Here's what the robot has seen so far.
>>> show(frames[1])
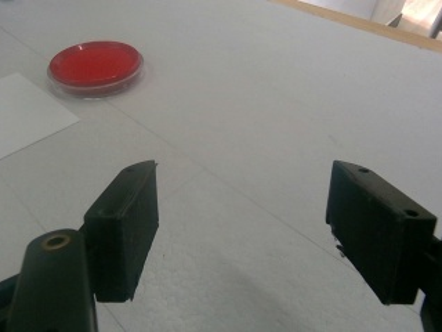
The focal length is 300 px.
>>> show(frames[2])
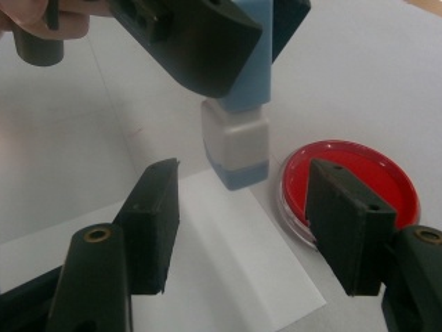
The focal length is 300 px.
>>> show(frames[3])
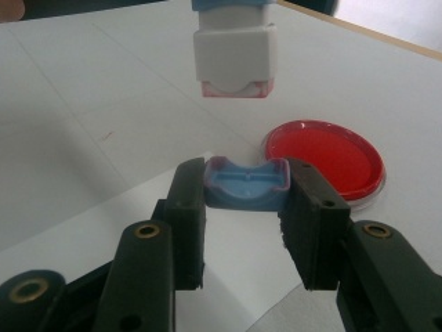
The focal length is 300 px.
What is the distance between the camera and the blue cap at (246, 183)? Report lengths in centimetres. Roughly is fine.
8
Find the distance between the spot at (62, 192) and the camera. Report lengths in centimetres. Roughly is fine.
18
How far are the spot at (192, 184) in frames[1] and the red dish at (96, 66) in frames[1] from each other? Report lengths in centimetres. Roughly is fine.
15
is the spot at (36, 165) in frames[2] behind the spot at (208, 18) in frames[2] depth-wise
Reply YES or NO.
YES.
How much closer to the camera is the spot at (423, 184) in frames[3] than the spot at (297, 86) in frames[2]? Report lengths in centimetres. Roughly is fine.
6
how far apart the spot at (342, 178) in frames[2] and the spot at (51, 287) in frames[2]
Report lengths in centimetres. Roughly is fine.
7
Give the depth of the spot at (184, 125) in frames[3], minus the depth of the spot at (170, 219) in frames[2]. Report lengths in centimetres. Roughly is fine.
15
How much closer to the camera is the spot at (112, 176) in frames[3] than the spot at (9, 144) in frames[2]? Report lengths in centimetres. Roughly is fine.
3
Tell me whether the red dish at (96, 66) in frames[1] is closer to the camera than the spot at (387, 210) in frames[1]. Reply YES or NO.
NO.
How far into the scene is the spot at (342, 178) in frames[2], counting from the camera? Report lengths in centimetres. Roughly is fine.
8
